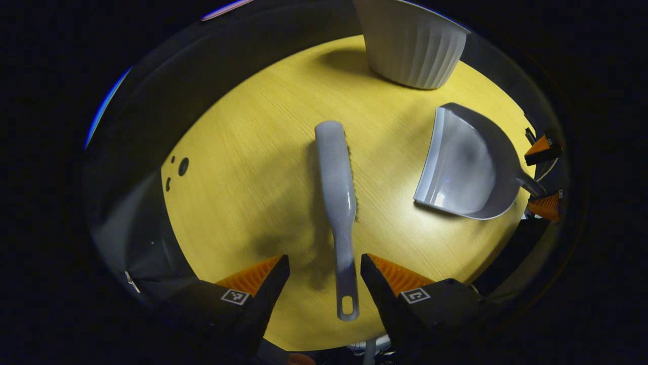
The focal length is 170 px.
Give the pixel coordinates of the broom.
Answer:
(337,187)

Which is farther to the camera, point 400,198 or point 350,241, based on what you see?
point 400,198

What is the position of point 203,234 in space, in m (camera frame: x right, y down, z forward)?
(-0.228, 0.106, 0.233)

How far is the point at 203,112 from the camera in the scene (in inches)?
11.61

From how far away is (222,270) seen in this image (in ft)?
0.70

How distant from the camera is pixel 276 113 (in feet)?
0.88

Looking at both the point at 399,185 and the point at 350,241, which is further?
the point at 399,185

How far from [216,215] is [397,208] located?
29.3 centimetres

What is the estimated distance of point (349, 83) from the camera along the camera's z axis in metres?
0.27

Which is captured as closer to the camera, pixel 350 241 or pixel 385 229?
pixel 350 241

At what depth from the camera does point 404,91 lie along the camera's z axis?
0.796ft

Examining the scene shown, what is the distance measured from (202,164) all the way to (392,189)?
1.173 feet

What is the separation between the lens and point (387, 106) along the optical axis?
0.24 m

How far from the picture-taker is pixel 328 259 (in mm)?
201

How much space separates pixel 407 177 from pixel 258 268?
22.2 centimetres

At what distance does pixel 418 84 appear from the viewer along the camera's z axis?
22.2 cm

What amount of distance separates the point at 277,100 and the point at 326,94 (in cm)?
9.8

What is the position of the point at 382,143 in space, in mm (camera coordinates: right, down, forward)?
(92, -73, 231)
